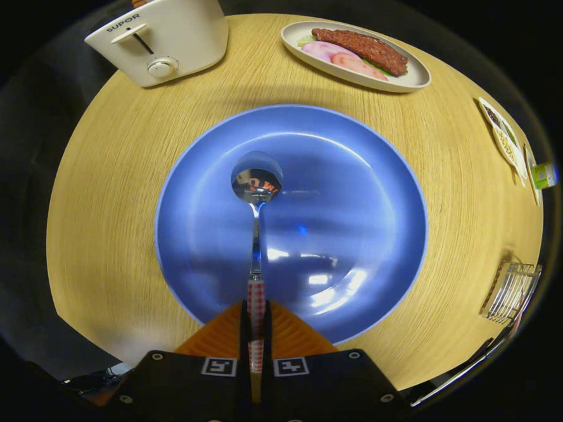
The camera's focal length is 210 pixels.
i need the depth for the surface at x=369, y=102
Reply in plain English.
Along the camera's viewing axis, the surface at x=369, y=102 is 18.2 centimetres out.

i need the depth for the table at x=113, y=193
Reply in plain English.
Along the camera's viewing axis, the table at x=113, y=193 is 17.5 centimetres out.

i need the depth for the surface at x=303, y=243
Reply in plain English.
Along the camera's viewing axis, the surface at x=303, y=243 is 16.1 centimetres out.

